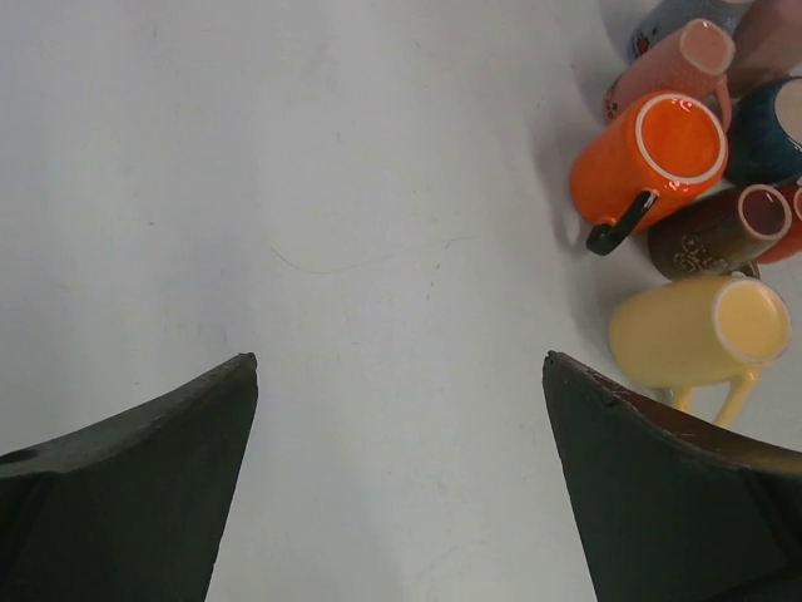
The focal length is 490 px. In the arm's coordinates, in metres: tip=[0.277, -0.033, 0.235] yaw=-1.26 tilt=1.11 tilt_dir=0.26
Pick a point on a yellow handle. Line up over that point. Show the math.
Yellow handle: at (744, 381)
Going straight down, the gripper lands at: (371, 394)
Offset right in the picture ≈ 0.239 m
Offset up in the picture ≈ 0.004 m
Picture right, in the arm's axes = (cos(yaw), sin(yaw)) = (cos(-1.26), sin(-1.26)) = (0.306, -0.952)
Picture up, in the arm's axes = (-sin(yaw), cos(yaw)) = (0.952, 0.306)
Move = offset right × picture right + offset up × picture up = 0.239 × (0.306, -0.952) + 0.004 × (0.952, 0.306) = (0.077, -0.226) m
Goal = tip + move = (0.277, -0.033) + (0.077, -0.226) = (0.354, -0.259) m
Length of the move = √(0.077² + (-0.226)²) = 0.239 m
Lined up already (within 0.02 m)? 0.239 ≥ 0.02, so no
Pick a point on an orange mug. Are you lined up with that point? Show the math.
Orange mug: at (661, 156)
Going straight down, the gripper lands at: (371, 394)
Offset right in the picture ≈ 0.199 m
Offset up in the picture ≈ 0.161 m
Picture right, in the arm's axes = (cos(yaw), sin(yaw)) = (cos(-1.26), sin(-1.26)) = (0.306, -0.952)
Picture up, in the arm's axes = (-sin(yaw), cos(yaw)) = (0.952, 0.306)
Move = offset right × picture right + offset up × picture up = 0.199 × (0.306, -0.952) + 0.161 × (0.952, 0.306) = (0.214, -0.140) m
Goal = tip + move = (0.277, -0.033) + (0.214, -0.140) = (0.491, -0.173) m
Length of the move = √(0.214² + (-0.140)²) = 0.256 m
Lined up (within 0.02 m)? 0.256 ≥ 0.02, so no
